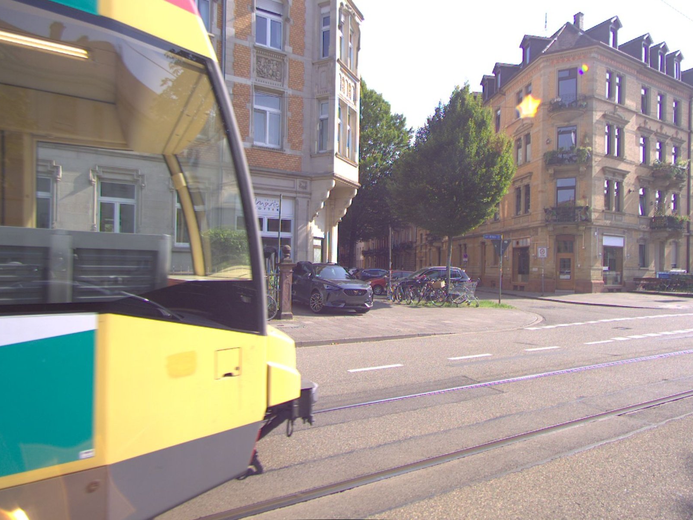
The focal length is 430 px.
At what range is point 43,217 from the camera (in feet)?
5.67

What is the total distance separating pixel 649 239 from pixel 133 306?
131 feet

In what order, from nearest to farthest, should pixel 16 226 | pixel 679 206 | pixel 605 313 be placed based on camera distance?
pixel 16 226, pixel 605 313, pixel 679 206

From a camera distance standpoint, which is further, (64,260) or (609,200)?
(609,200)

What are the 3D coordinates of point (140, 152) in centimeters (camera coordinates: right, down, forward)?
(-91, -46, 190)

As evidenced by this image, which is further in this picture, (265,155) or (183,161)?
(183,161)

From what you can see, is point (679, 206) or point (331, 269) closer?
point (331, 269)

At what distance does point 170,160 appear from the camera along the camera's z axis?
13.4 ft

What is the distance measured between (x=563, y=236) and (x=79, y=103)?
3124 centimetres

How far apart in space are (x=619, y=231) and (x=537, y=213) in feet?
20.3

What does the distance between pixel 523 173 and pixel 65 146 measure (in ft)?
106

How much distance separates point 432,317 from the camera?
13.1 meters

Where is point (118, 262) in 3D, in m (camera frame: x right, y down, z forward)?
(-1.00, 0.01, 1.87)

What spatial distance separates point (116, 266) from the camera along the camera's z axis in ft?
6.22

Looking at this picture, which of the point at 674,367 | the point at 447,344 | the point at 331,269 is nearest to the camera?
the point at 331,269

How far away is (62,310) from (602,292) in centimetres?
3085

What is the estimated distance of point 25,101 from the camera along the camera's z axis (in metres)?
1.70

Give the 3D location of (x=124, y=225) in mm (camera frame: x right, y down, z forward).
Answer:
(-983, -148, 1887)

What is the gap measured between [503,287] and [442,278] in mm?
16643

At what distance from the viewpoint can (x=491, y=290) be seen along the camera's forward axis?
31.0 meters

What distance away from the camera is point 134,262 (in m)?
2.02

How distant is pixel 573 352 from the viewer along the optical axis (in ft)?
26.4

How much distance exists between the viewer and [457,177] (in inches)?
669
